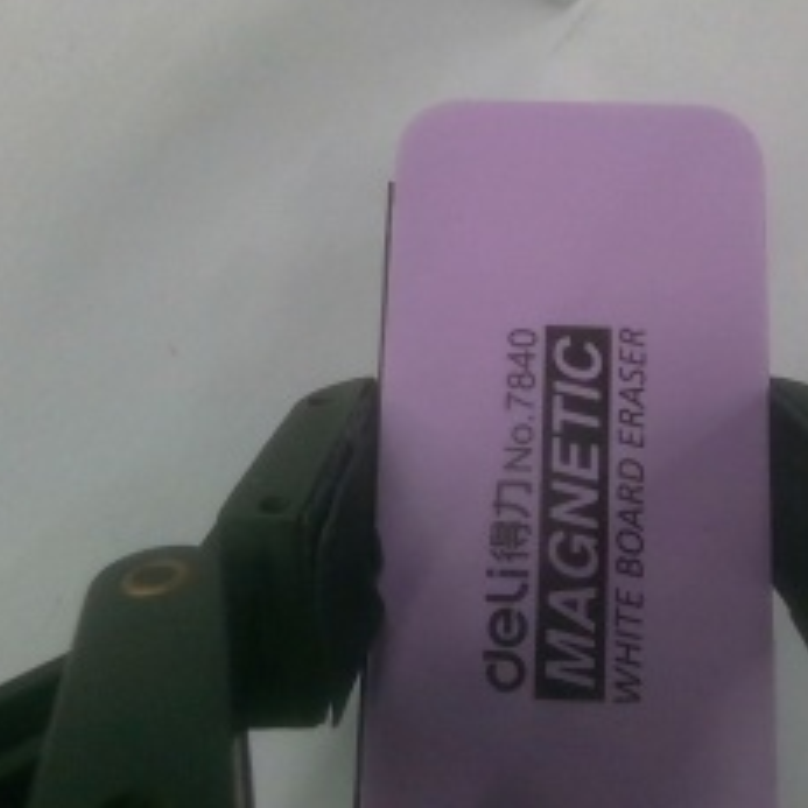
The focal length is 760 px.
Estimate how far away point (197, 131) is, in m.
0.16
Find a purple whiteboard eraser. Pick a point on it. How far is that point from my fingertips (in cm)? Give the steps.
Where the fingertips would meet: pixel (558, 439), depth ≈ 11.4 cm
Purple whiteboard eraser: pixel (568, 687), depth ≈ 7.9 cm
Ahead = object depth - fingertip depth = 7.9 - 11.4 = -3.5 cm
Right of the fingertips ≈ -0.2 cm
Down from the fingertips ≈ 2.4 cm
Total distance = sqrt(ahead^2 + right^2 + down^2) = sqrt((-3.5)^2 + (-0.2)^2 + 2.4^2) = 4.2 cm
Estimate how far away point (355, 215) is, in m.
0.16
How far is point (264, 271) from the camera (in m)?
0.15
